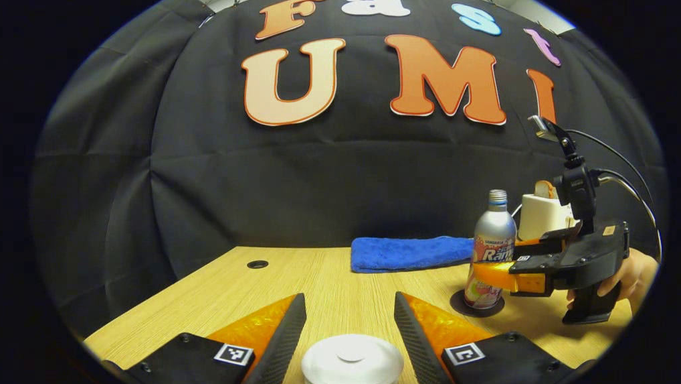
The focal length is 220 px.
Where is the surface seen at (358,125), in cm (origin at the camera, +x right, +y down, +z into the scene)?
(4.5, -19.8, 53.6)

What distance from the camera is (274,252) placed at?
58.9 centimetres

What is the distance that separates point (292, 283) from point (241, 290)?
108mm

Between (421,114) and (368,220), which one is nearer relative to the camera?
(421,114)

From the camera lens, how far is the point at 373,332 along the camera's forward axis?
226 mm

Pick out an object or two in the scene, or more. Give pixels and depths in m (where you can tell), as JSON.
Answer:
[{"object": "wooden table", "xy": [331, 285], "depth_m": 0.389}, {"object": "bottle", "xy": [494, 244], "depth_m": 0.222}, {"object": "white teacup", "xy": [352, 374]}, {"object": "coaster", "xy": [475, 305], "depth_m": 0.233}]

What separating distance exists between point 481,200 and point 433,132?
10.39 inches

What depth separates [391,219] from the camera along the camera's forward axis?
0.576m

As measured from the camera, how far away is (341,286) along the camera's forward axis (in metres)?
0.380

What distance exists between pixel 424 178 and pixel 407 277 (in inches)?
11.61

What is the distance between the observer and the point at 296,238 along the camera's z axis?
2.035 feet

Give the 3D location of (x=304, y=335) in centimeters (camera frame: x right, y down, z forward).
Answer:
(-5.1, 21.6, 22.3)

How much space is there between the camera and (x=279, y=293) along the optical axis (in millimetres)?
350

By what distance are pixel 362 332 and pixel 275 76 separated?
71.5 centimetres

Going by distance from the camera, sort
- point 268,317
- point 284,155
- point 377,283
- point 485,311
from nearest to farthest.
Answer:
point 268,317 → point 485,311 → point 377,283 → point 284,155

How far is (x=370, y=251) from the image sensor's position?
0.508 metres

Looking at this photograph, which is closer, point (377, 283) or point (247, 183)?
point (377, 283)

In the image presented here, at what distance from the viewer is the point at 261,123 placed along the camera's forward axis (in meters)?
0.556
